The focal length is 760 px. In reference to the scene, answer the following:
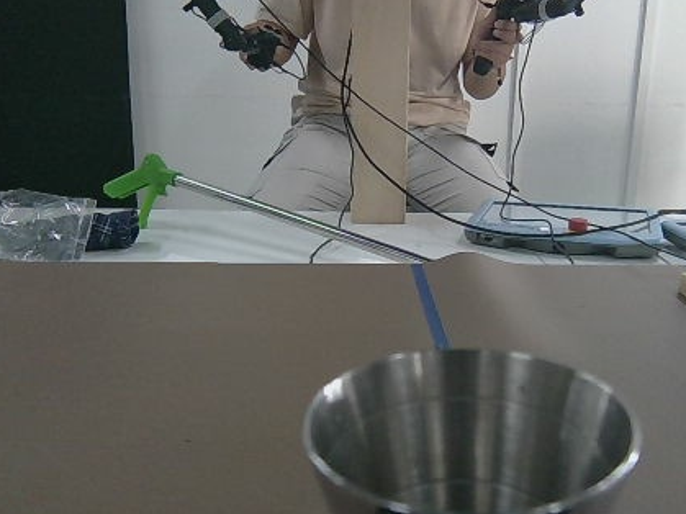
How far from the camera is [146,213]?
125.5 centimetres

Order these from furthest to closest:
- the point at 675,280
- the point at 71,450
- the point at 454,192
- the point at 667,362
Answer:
the point at 454,192 → the point at 675,280 → the point at 667,362 → the point at 71,450

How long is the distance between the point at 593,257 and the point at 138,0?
5.995 feet

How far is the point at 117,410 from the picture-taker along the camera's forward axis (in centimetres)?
42.6

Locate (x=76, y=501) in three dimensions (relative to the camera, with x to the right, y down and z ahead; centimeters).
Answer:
(-11.6, 10.7, 34.3)

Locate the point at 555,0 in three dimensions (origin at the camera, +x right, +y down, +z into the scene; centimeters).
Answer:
(35.9, -43.3, 126.5)

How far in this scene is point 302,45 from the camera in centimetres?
183.6

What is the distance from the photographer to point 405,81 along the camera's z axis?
4.089ft

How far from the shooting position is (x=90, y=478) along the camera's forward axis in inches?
14.22

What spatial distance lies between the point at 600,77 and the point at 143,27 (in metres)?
1.509

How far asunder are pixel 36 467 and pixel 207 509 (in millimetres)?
94

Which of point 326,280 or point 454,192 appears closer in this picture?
point 326,280

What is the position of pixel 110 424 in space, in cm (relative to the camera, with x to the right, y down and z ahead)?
(-12.2, 8.8, 41.1)

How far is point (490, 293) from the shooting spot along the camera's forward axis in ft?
2.013

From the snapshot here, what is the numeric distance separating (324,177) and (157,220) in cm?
37.9

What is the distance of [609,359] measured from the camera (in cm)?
48.5

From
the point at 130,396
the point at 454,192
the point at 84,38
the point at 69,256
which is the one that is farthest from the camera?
the point at 84,38

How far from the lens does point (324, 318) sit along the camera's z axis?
1.842ft

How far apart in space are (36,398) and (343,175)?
1.172 meters

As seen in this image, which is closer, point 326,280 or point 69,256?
point 326,280

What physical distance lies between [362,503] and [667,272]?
0.563 meters

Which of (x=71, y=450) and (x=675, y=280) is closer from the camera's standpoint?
(x=71, y=450)

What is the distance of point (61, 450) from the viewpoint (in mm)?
385
